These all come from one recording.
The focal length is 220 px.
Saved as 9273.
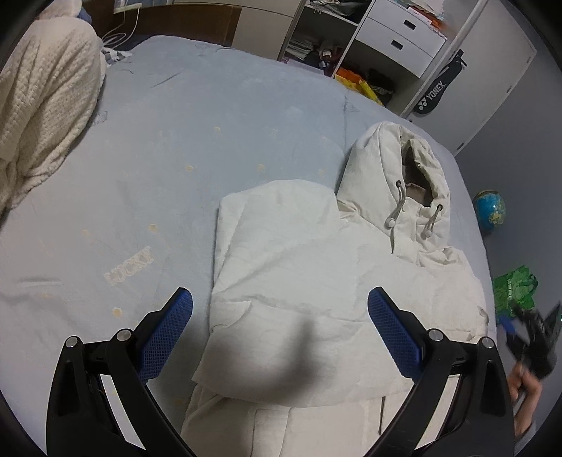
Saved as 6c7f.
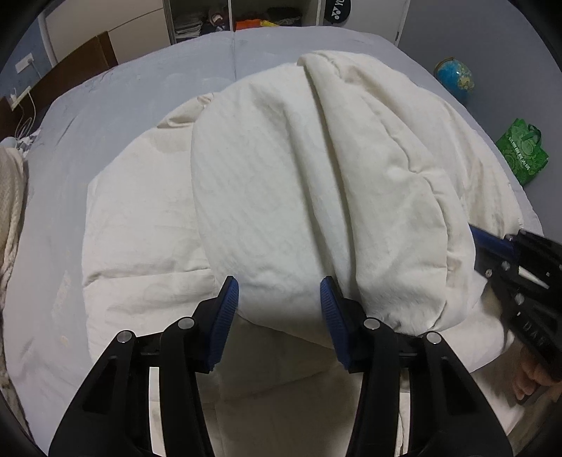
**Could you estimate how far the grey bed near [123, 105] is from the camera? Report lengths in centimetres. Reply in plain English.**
Maybe 31.9cm.

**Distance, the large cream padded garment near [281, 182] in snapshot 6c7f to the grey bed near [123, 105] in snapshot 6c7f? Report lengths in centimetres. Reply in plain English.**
Somewhere around 46.7cm.

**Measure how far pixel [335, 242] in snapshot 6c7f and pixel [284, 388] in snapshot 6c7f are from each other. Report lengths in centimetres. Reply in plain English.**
roughly 10.7cm

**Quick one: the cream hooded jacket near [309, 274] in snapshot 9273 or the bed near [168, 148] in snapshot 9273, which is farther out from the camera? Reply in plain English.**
That's the bed.

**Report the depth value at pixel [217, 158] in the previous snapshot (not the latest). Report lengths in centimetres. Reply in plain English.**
Close to 33.0cm.

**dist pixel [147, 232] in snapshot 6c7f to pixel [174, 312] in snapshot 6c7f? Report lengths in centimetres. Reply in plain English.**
7.3cm

